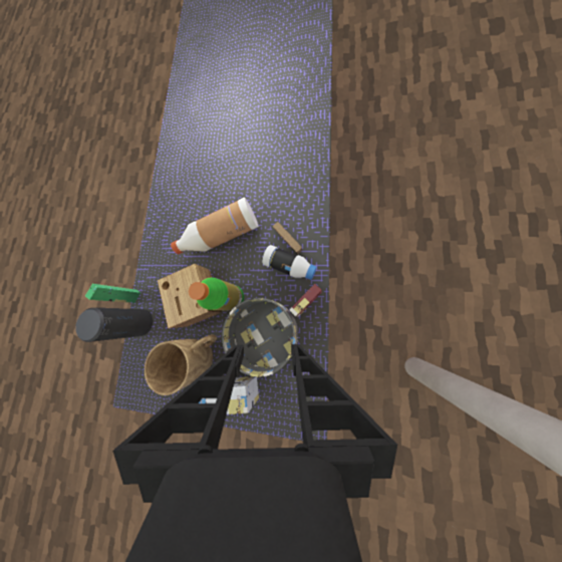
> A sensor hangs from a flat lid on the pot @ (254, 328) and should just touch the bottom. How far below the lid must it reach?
~53 mm
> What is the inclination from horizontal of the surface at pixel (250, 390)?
~89 degrees
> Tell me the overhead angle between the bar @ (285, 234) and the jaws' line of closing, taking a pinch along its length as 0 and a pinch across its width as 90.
~51 degrees
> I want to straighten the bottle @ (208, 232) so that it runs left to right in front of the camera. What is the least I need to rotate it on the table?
~21 degrees
